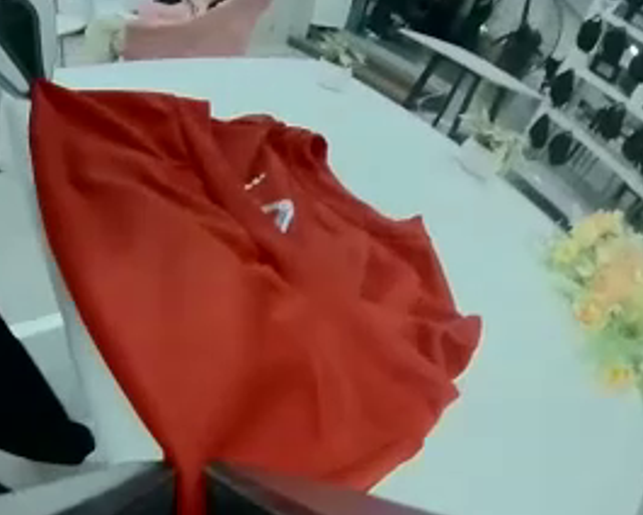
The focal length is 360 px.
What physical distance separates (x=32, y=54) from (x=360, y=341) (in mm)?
351

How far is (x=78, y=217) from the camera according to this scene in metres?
0.190

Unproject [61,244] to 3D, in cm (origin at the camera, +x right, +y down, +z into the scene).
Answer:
(-14.8, -1.0, 17.6)

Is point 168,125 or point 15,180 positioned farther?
point 15,180

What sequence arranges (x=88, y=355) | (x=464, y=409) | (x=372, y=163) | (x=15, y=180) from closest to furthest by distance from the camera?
(x=88, y=355) → (x=464, y=409) → (x=372, y=163) → (x=15, y=180)

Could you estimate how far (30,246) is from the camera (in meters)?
1.091

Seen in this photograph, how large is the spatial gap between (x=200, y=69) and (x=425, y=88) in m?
3.749

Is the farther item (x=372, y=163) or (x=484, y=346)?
(x=372, y=163)

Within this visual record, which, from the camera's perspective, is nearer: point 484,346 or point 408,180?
point 484,346

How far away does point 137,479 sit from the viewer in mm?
77

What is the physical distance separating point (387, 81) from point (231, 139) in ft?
12.176

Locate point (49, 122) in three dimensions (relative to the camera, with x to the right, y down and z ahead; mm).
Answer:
(-205, -114, 227)

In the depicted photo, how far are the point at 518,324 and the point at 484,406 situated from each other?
0.374ft

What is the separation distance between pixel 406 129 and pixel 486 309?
356 mm

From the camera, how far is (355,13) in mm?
4642

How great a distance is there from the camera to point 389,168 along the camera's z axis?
473mm

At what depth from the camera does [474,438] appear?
23.4 cm

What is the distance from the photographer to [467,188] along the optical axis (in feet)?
1.681

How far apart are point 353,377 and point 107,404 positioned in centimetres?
13.6

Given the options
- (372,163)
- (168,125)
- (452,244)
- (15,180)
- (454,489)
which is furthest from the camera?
(15,180)

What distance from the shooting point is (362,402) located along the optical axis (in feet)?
0.660

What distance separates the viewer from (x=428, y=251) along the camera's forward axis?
32.6 cm

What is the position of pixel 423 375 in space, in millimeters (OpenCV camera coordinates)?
(63, 69, 224)
